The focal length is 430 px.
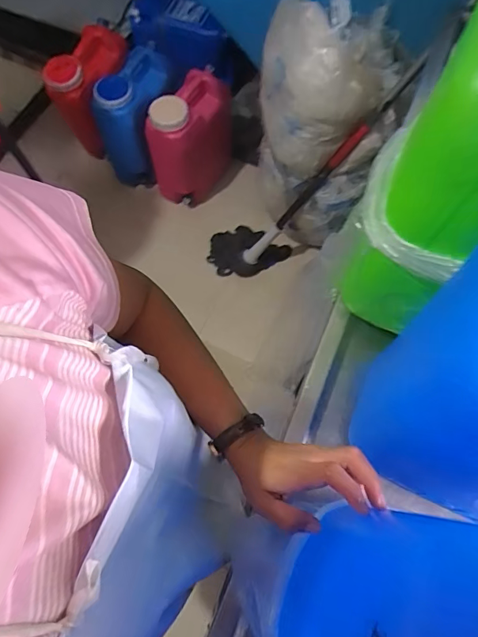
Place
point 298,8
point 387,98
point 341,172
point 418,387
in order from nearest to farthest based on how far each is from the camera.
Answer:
point 418,387, point 298,8, point 387,98, point 341,172

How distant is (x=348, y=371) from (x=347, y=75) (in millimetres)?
723

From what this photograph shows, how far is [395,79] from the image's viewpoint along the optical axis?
106.3 cm

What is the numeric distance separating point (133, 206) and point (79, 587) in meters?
1.56

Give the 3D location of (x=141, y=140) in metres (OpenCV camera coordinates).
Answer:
(-0.311, -0.568, 1.367)

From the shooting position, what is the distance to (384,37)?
1.05 m

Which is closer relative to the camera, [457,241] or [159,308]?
[457,241]

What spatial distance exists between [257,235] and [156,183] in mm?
425

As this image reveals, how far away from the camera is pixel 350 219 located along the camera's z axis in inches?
20.42

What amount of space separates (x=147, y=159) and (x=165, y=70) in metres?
0.29

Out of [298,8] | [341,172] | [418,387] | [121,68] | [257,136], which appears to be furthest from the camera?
[257,136]

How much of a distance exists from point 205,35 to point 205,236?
69.1 centimetres

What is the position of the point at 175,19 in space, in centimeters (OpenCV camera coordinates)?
(-22.8, -107.0, 153.3)

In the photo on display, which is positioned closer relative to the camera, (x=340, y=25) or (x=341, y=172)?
(x=340, y=25)

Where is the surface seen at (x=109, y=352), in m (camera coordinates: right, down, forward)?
(-0.088, 0.023, 0.291)

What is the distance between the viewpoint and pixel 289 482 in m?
0.37

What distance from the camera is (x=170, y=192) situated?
1595 millimetres

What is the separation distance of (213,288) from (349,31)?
86.8 centimetres

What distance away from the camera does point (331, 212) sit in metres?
1.29

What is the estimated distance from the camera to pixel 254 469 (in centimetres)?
40.1

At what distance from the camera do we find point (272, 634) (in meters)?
0.42

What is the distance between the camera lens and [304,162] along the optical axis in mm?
1178

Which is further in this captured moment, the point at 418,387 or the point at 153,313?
the point at 153,313
